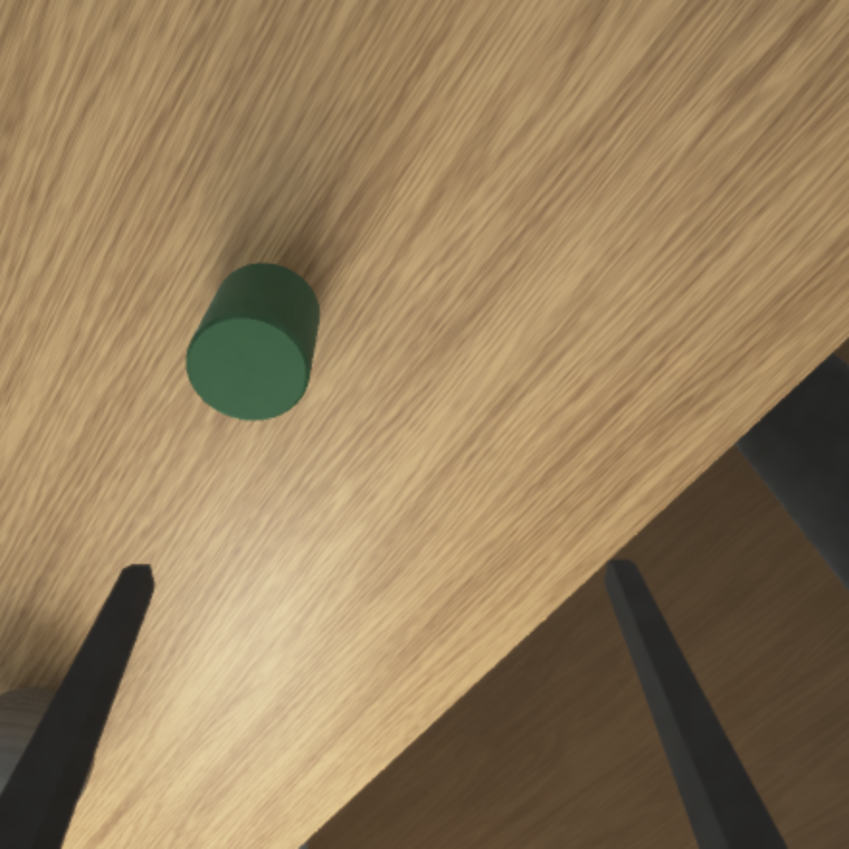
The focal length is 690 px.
Operator: How far must the end effector travel sideways and vertically to aim directly at the spot at column 643, row 97, in cm?
Robot: right by 8.4 centimeters, up by 6.0 centimeters
Operator: What's the along-axis gap between the gripper tips and the cylinder, in cm?
Robot: 9.7 centimeters
Operator: Which way to the cylinder from the tool tip, left or right?
Robot: left
Operator: Compute the depth of the spot at column 643, row 97 in camera coordinates. Measure in cm.
Robot: 22.1 centimeters
